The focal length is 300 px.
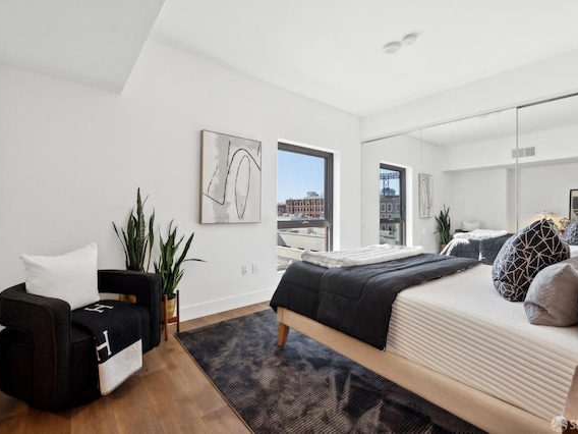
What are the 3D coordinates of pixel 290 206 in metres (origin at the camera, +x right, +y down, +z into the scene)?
(0.02, -0.14, 3.81)

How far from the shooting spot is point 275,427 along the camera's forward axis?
4.86 ft

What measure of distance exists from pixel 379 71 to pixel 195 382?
3233 mm

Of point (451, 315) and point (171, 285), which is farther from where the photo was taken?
point (171, 285)

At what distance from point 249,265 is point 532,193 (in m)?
2.97

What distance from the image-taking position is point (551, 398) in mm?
1038

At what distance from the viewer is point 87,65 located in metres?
2.09

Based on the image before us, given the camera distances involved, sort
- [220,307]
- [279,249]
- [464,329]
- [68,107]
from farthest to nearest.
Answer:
[279,249]
[220,307]
[68,107]
[464,329]

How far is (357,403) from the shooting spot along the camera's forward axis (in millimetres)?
1644

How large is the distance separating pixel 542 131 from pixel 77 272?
4.05m

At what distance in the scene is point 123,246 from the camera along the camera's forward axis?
2.53 metres

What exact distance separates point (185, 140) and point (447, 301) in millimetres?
2536

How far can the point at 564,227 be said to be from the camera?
8.69 ft

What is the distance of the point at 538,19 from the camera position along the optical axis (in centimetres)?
224

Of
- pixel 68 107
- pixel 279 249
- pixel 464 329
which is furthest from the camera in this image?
pixel 279 249

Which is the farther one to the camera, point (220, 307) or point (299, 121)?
point (299, 121)

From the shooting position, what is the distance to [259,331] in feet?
8.59

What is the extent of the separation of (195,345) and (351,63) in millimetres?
2955

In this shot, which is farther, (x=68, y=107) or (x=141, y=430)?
(x=68, y=107)

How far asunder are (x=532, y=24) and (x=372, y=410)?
9.94 ft

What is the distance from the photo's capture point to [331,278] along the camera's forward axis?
76.2 inches

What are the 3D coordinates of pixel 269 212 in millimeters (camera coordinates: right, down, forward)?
(-228, -53, 3474)

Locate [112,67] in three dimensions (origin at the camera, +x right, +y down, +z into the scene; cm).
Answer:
(-125, -105, 212)
